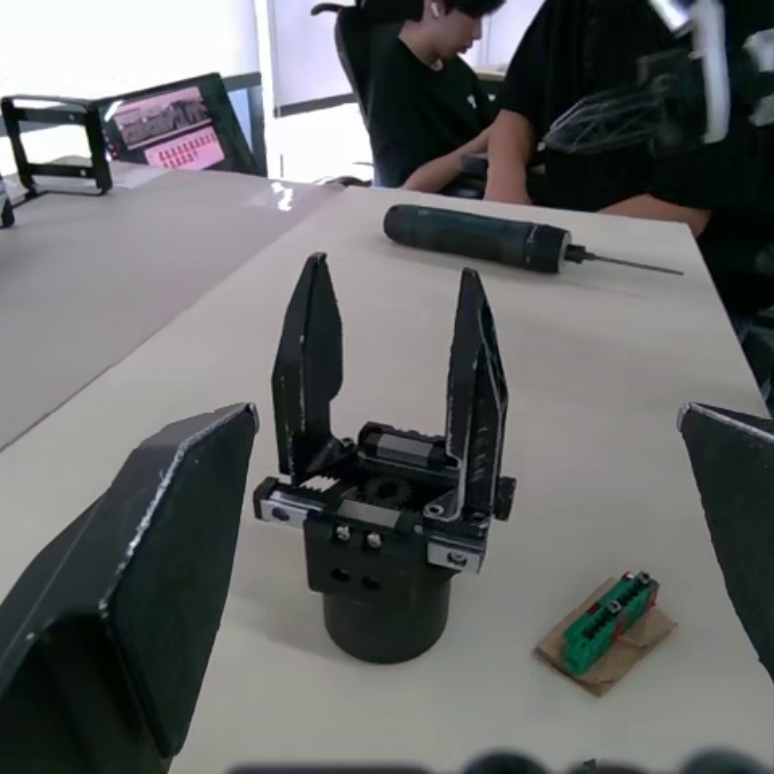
[request] Between saying the green terminal block at (631, 597) is on the photo's right and saying it is on the photo's left, which is the mistake, the first or the second?
A: the first
B: the second
[reply] B
[request] For someone standing in front of the camera and facing it, is the green terminal block at (631, 597) to their right or left?
A: right
B: left
[reply] B
